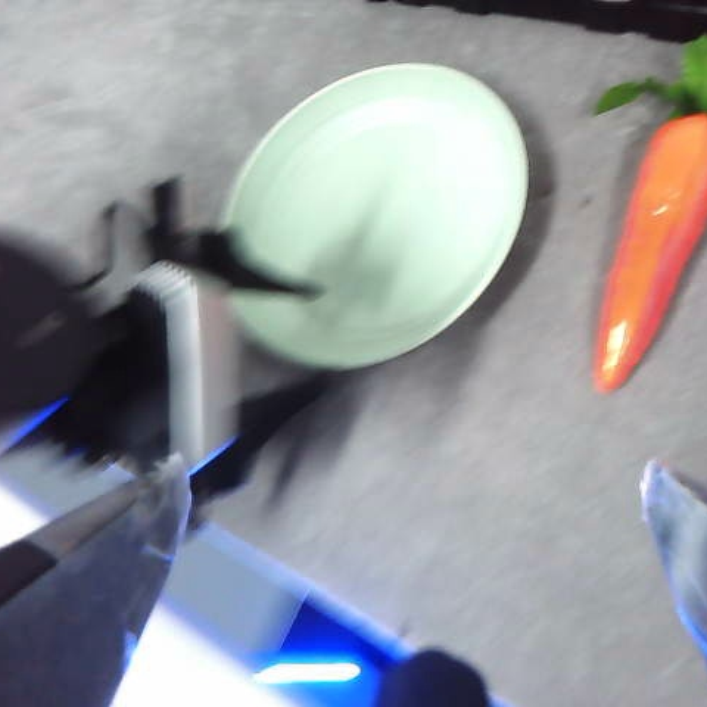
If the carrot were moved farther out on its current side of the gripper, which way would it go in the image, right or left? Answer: right
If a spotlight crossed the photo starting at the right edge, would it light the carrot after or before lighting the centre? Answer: before
